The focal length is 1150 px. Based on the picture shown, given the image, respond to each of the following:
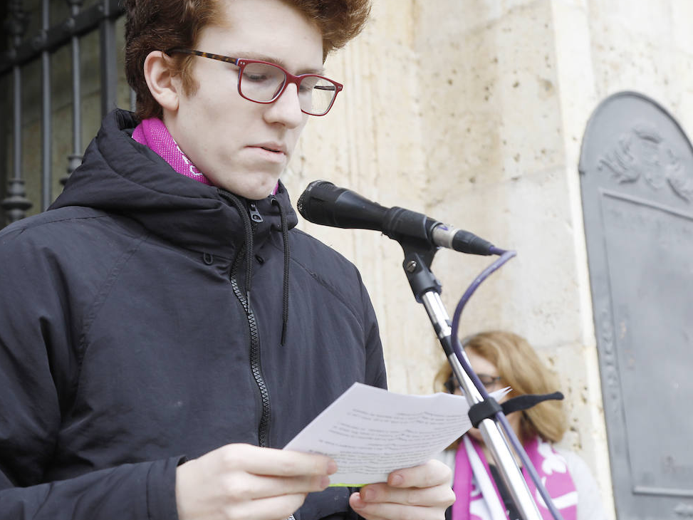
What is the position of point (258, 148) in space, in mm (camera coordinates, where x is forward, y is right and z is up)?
(1588, -122, 155)

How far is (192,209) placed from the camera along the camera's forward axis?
153cm

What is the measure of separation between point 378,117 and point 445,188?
1.08 ft

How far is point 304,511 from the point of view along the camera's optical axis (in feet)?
5.02

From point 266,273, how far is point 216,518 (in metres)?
0.52

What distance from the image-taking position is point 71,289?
1.43 meters

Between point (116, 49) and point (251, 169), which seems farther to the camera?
point (116, 49)

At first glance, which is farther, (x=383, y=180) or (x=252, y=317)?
(x=383, y=180)

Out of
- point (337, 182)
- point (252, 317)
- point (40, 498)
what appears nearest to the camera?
point (40, 498)

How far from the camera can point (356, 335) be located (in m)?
1.78

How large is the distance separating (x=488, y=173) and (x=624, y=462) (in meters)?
0.97

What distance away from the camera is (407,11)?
154 inches

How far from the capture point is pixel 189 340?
1.49 metres

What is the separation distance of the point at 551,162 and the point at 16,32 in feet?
5.84

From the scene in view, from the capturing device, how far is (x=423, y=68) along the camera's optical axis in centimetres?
387

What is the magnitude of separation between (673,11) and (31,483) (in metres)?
3.32

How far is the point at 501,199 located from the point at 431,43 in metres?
0.63

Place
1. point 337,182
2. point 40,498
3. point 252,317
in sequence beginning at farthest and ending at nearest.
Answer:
point 337,182
point 252,317
point 40,498

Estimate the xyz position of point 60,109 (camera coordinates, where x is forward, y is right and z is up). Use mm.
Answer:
(3904, -983, 519)

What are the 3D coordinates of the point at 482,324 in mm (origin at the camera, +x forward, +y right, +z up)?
(3609, 424, -201)

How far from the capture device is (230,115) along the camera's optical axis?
159 centimetres

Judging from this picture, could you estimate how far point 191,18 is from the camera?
162 centimetres
